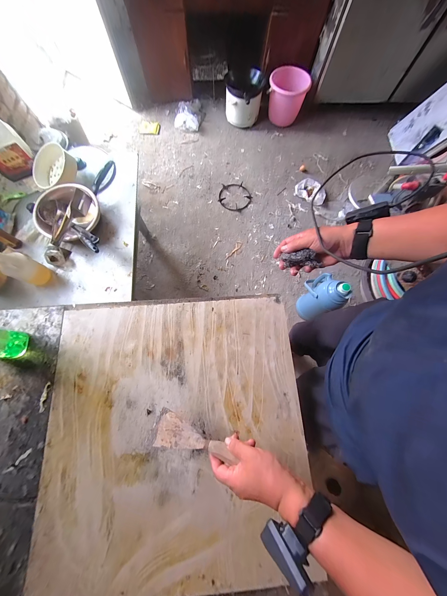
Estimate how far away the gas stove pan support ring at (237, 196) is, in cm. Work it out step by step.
Edge pixels: (217, 197), (252, 197)
True size ≈ 23.7 cm
Apparent size = 252 - 217 = 35 px
Focal length ≈ 210 px
Depth = focal length * true size / apparent size = 210 * 23.7 / 35 = 142.2 cm
